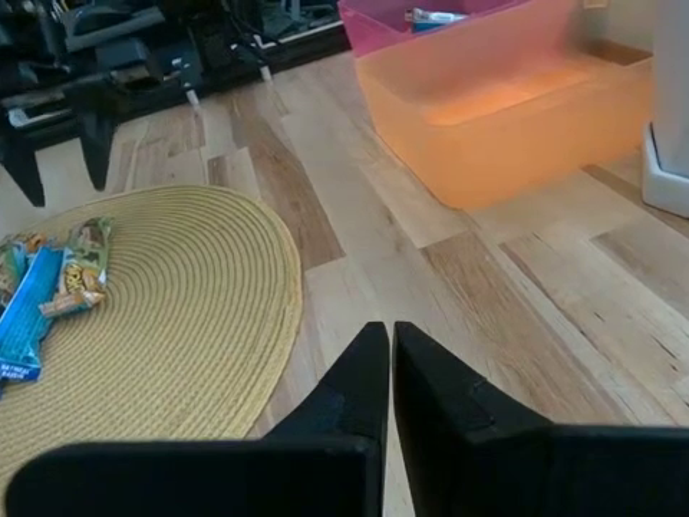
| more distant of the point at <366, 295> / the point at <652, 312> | point at <366, 295> |
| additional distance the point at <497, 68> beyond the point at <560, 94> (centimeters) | 17.5 |
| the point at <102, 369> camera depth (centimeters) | 27.9 |
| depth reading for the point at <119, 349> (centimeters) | 28.9 |
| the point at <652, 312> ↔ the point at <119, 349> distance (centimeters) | 29.2 |
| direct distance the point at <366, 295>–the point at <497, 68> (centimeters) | 30.7 |
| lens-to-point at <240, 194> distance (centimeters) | 40.8 |
